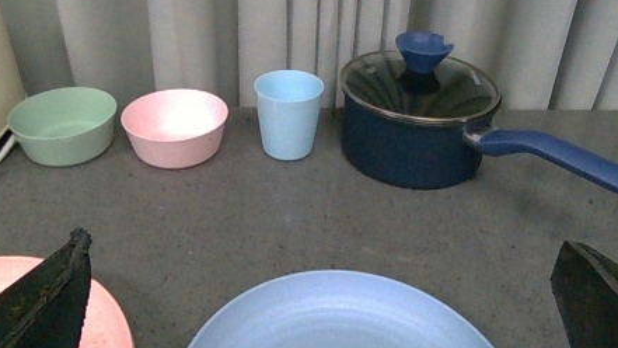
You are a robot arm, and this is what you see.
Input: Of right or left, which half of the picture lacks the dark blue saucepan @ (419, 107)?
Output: Left.
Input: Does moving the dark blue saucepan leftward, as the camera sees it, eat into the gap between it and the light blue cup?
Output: Yes.
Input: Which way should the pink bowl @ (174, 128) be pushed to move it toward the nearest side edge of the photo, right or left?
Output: Left.
